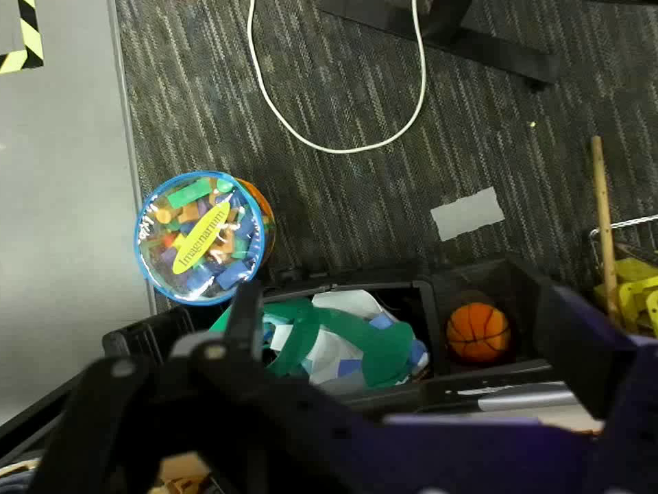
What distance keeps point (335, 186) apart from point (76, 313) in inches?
27.89

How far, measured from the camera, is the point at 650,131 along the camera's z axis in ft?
3.12

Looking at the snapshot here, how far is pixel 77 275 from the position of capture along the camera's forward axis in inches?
47.13

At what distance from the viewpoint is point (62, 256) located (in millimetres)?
1201

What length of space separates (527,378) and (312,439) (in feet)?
1.66

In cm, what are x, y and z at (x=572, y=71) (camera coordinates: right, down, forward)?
(45.1, -32.6, 95.3)

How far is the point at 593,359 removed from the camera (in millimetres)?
134

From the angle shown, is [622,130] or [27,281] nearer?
[622,130]

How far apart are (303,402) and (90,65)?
49.54 inches

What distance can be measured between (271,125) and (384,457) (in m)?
1.03

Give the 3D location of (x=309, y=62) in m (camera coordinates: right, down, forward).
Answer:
(-0.041, -0.381, 1.037)

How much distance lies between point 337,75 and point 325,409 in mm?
1019

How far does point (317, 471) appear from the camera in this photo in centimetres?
8.0

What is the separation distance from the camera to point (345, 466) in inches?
3.02

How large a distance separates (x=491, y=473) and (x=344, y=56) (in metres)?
1.03

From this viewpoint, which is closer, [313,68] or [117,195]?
[313,68]

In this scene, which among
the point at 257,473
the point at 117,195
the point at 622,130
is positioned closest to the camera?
the point at 257,473

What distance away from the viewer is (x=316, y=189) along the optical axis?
41.62 inches

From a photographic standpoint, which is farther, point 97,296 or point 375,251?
point 97,296

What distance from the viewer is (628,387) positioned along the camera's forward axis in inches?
4.07

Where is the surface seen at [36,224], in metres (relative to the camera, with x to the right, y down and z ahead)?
(-0.717, -0.054, 1.205)

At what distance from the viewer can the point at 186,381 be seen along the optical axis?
11.0 centimetres

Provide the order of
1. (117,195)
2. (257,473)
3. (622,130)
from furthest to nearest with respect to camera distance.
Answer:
1. (117,195)
2. (622,130)
3. (257,473)
